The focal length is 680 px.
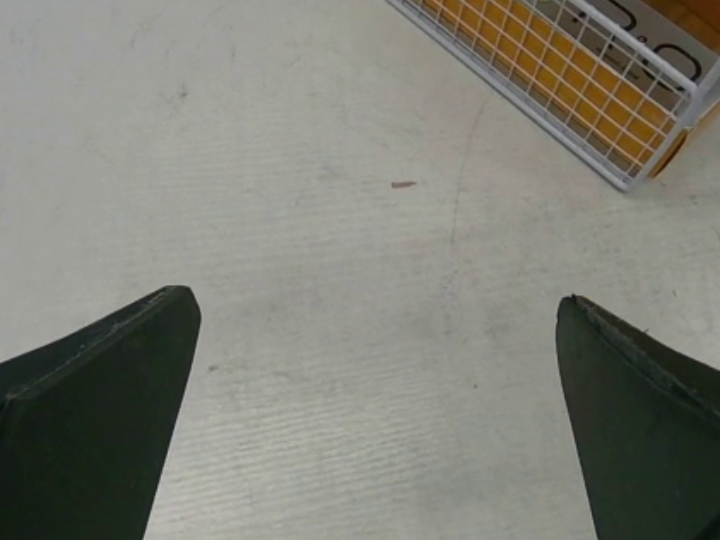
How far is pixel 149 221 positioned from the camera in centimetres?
32.0

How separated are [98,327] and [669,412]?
0.092m

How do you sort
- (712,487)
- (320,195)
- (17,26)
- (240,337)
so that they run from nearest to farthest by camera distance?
1. (712,487)
2. (240,337)
3. (320,195)
4. (17,26)

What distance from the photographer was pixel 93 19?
1.192 feet

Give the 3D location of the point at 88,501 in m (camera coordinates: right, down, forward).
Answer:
(-0.040, 0.034, 0.103)

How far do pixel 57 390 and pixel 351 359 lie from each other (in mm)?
208

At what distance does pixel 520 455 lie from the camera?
0.924 feet

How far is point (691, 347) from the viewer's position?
298mm

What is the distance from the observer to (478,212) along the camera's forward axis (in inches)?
12.69

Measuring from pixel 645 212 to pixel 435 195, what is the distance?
10.4 cm

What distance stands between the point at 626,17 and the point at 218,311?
231 mm

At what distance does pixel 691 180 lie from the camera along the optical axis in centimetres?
33.0

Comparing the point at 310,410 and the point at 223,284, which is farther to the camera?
the point at 223,284

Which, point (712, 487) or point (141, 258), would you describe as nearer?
point (712, 487)

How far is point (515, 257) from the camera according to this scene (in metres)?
0.314

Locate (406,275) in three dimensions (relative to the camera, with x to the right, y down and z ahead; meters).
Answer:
(0.022, 0.003, 0.310)

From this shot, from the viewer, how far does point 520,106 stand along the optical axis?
1.121 feet

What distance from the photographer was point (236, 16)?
1.198 ft

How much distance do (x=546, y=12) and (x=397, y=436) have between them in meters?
0.198

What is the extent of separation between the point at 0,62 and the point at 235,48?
0.121 m

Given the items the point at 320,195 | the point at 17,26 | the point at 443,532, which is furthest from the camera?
the point at 17,26

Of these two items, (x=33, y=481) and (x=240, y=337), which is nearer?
(x=33, y=481)

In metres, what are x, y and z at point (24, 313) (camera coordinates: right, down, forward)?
(-0.147, 0.019, 0.303)
